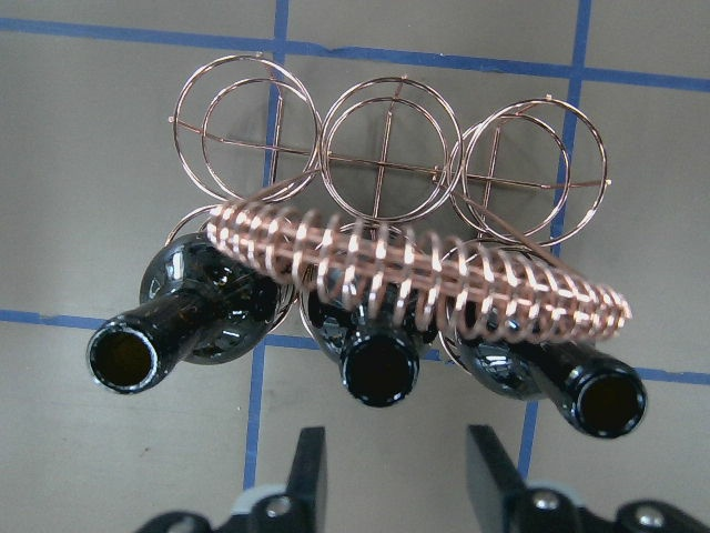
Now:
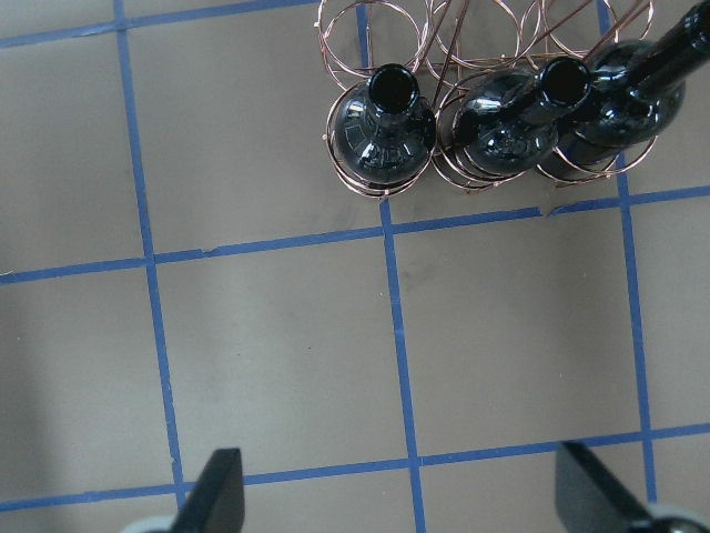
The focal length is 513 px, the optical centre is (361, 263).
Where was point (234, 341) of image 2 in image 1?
[62, 424]
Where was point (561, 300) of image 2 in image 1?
[441, 457]
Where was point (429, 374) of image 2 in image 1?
hidden
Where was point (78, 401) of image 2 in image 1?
out of view
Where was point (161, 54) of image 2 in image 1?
[24, 72]
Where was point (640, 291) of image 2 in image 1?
[531, 466]
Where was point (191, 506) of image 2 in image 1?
on the gripper
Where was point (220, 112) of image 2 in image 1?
[85, 159]
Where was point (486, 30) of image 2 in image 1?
[423, 131]
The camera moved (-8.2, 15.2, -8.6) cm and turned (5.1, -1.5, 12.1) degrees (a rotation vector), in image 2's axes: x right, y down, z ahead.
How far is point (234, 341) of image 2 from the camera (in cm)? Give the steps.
Same point in image 1: (62, 424)
Lens distortion: small
With the camera's turn undone = (62, 424) rotated by (-5.1, 1.5, -12.1) degrees = (115, 533)
Parallax in y = 533 - 341 = 192 px
Pixels from centre = 533 - 263 = 270 px
Depth = (focal length * move down - pixels from centre * move ahead) / parallax = (513 * 15.2 - 270 * (-8.6)) / 192 = (7797.6 - (-2322)) / 192 = 10119.6 / 192 = 52.7 cm
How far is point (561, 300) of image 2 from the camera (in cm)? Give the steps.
Same point in image 1: (441, 457)
Lens distortion: small
With the camera's turn undone = (441, 457) rotated by (-5.1, 1.5, -12.1) degrees = (504, 488)
Parallax in y = 488 - 300 = 188 px
Pixels from centre = 488 - 263 = 225 px
Depth = (focal length * move down - pixels from centre * move ahead) / parallax = (513 * 15.2 - 225 * (-8.6)) / 188 = (7797.6 - (-1935)) / 188 = 9732.6 / 188 = 51.8 cm
